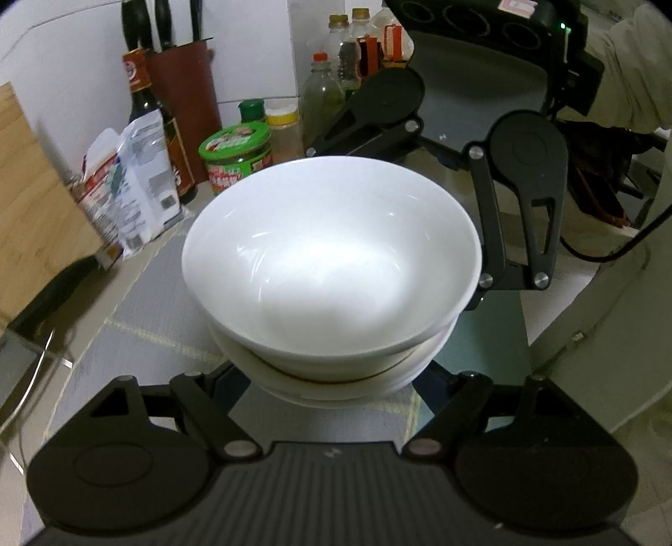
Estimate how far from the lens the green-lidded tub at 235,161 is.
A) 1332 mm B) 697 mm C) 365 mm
C

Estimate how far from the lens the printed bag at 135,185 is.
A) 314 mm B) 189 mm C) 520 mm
A

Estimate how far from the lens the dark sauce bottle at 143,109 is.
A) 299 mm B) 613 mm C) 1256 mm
A

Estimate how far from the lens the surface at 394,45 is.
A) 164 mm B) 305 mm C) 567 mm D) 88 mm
C

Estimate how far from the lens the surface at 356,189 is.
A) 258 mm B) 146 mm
B

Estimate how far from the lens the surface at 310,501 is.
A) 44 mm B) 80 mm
A

